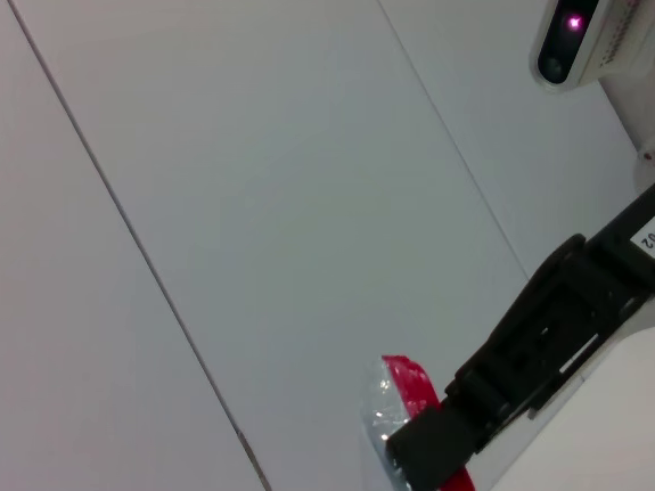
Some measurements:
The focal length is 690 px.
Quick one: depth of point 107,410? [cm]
Approximately 39.8 cm.
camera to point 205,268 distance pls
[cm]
46.2 cm.
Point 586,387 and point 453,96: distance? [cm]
Around 33.4 cm, point to point.
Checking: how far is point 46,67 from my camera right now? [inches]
Roughly 17.1 in from the viewpoint.
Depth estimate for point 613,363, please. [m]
Depth: 0.765 m.
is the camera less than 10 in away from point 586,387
no
